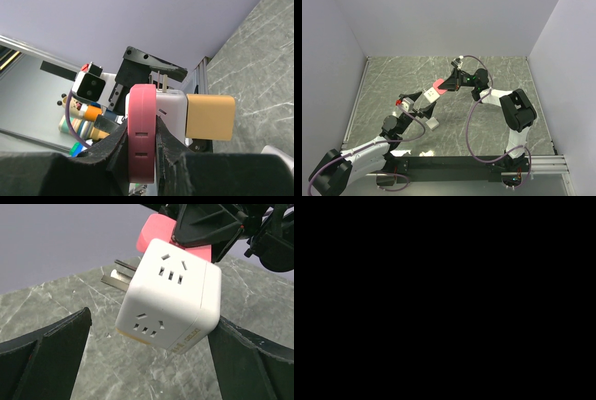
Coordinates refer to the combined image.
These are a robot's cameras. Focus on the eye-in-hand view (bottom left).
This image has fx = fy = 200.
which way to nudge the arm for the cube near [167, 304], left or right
Right
